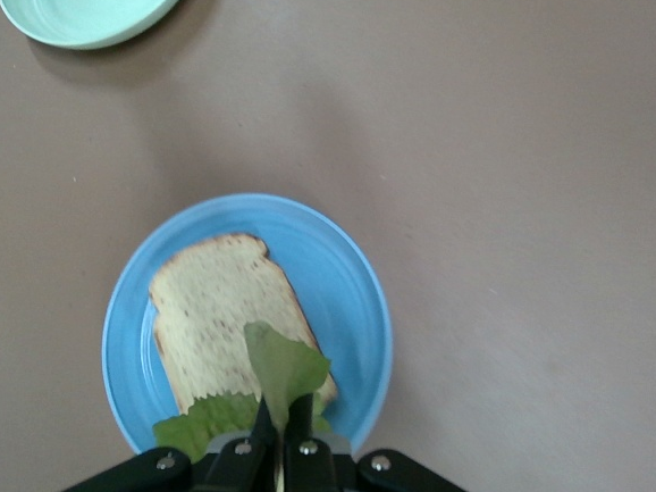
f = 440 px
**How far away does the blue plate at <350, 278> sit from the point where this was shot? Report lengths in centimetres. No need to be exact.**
Around 29 centimetres.

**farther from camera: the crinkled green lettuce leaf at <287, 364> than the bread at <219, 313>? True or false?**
False.

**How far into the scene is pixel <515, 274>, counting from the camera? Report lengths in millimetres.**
Around 288 millimetres.

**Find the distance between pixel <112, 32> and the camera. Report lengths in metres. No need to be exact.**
Around 0.35 metres.

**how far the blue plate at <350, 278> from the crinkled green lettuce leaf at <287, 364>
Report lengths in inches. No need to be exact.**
Around 5 inches.

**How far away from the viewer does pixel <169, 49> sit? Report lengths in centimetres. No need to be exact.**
Around 37 centimetres.

